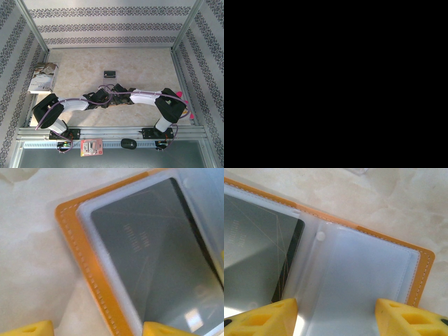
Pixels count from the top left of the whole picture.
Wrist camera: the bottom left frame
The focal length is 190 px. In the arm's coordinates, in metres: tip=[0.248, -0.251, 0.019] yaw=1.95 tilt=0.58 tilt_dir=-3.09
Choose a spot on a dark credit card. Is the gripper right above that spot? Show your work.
Dark credit card: pixel (162, 265)
Where the gripper would land: (95, 327)
Gap right in the picture ≈ 0.034 m
Gap up in the picture ≈ 0.033 m
Picture right, in the arm's axes = (cos(yaw), sin(yaw)) = (cos(1.95), sin(1.95)) = (-0.370, 0.929)
Picture up, in the arm's axes = (-sin(yaw), cos(yaw)) = (-0.929, -0.370)
Move = gap right × picture right + gap up × picture up = 0.034 × (-0.370, 0.929) + 0.033 × (-0.929, -0.370) = (-0.043, 0.019) m
Target = tip + move = (0.248, -0.251) + (-0.043, 0.019) = (0.205, -0.232) m
Length of the move = √((-0.043)² + 0.019²) = 0.047 m
Lined up (within 0.02 m)? 0.047 ≥ 0.02, so no
